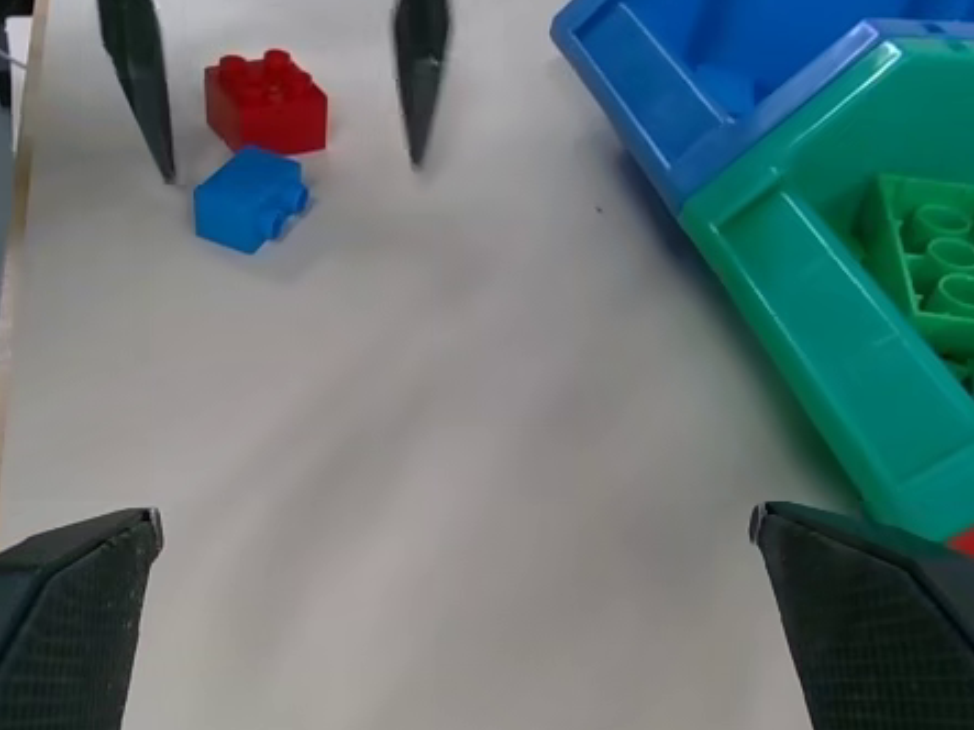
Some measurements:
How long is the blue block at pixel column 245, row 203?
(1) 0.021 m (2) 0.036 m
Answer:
(2) 0.036 m
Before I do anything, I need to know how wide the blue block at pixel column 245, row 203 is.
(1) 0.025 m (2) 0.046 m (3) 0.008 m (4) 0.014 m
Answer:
(1) 0.025 m
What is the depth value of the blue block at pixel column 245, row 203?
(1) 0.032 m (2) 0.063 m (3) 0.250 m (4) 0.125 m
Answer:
(3) 0.250 m
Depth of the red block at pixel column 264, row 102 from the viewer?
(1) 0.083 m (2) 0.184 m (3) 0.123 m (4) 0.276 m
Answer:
(4) 0.276 m
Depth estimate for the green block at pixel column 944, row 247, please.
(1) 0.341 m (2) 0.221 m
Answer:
(2) 0.221 m
